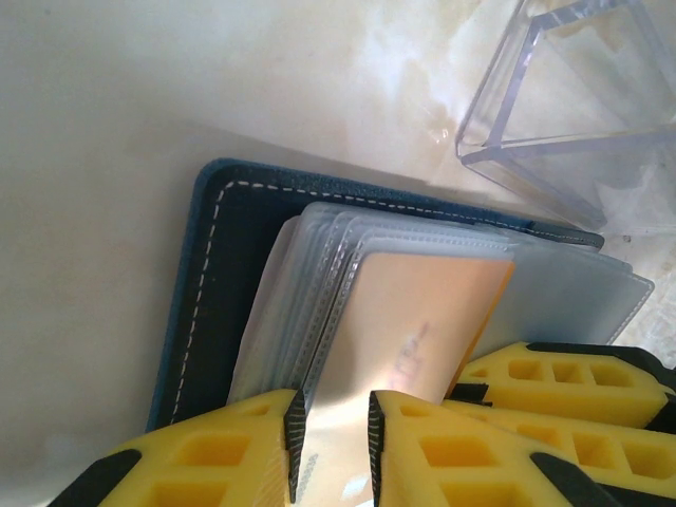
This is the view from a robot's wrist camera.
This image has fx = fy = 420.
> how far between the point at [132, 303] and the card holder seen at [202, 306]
12 millimeters
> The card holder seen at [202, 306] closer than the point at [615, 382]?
yes
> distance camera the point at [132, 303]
71 millimeters
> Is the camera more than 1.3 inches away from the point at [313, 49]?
yes
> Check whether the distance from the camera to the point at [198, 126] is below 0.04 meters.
no
